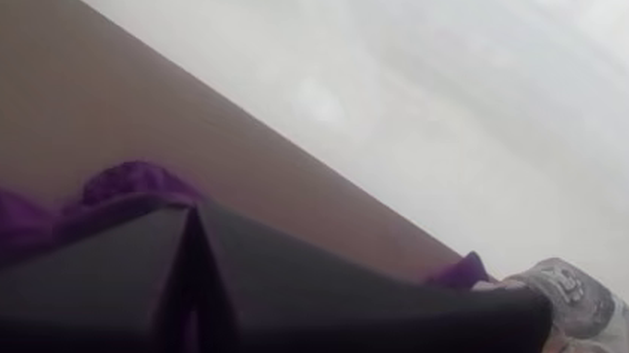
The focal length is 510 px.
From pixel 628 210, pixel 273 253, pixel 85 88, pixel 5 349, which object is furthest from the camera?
pixel 628 210

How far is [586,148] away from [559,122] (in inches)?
2.50

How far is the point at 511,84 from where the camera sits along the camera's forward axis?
69.9 cm

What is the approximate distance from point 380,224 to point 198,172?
0.723 feet

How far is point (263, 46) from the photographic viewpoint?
33.06 inches

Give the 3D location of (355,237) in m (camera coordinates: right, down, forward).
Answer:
(0.048, 0.070, 0.584)

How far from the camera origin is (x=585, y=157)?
2.345 ft

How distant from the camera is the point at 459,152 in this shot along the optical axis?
803 millimetres

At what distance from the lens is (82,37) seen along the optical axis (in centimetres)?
60.1

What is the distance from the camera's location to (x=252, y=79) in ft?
2.934

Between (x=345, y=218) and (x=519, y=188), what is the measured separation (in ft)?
1.194

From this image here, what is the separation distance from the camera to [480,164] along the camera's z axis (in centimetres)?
79.9

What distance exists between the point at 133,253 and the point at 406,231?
564mm

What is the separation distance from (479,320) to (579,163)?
0.788 metres

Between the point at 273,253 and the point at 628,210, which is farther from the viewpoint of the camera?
the point at 628,210

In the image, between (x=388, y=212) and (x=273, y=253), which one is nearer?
(x=273, y=253)

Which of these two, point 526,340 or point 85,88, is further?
point 85,88

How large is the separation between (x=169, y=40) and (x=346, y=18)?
1.195ft

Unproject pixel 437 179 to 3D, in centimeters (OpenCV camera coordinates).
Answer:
(20.9, 1.0, 85.5)

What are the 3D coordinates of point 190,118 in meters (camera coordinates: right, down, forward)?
(-0.147, -0.068, 0.592)

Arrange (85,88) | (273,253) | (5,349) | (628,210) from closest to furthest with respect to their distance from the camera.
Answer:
(5,349) < (273,253) < (85,88) < (628,210)

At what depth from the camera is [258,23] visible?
2.665 feet

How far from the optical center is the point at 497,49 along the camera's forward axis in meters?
0.679
